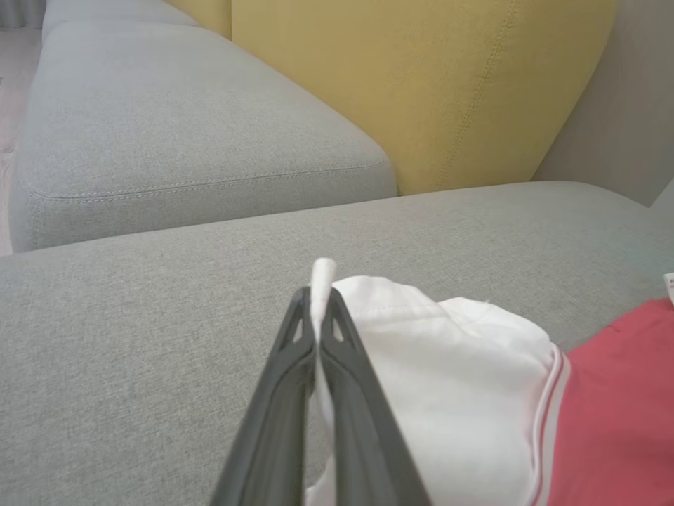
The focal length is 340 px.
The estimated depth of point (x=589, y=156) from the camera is 69 cm.
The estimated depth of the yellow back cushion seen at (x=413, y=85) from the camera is 60 cm.
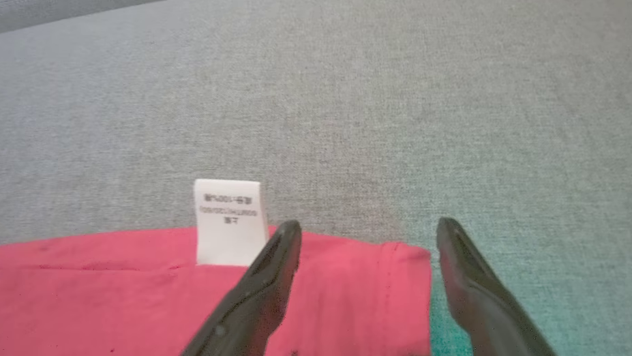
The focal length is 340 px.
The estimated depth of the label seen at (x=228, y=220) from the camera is 12 cm.
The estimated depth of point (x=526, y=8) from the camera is 20 cm.
